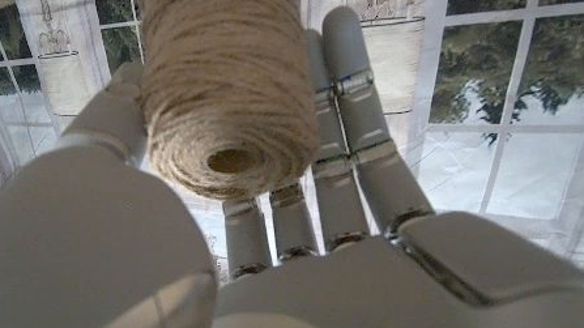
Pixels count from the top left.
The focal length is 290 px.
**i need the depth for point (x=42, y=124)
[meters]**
About 0.577 m

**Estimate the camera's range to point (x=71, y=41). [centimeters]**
About 50.3 cm

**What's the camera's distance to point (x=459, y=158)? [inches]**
About 17.9 in

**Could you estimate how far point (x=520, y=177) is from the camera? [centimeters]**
About 44.6 cm

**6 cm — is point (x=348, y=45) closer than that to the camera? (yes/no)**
No

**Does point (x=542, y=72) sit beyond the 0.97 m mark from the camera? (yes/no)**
No

